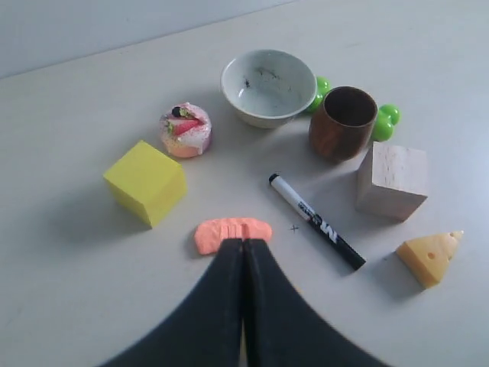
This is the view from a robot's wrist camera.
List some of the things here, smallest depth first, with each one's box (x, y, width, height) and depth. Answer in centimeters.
- yellow cube: [104, 141, 83, 86], 39.6 cm
- wooden block: [356, 142, 72, 79], 41.1 cm
- black and white marker: [269, 174, 97, 96], 41.1 cm
- pink toy sausage: [194, 218, 78, 37], 42.0 cm
- brown cup: [309, 86, 68, 76], 42.7 cm
- pink toy cupcake: [160, 102, 52, 56], 45.7 cm
- green plastic toy: [371, 104, 29, 37], 51.0 cm
- green plastic toy: [306, 76, 25, 37], 53.6 cm
- white bowl: [221, 50, 96, 78], 54.7 cm

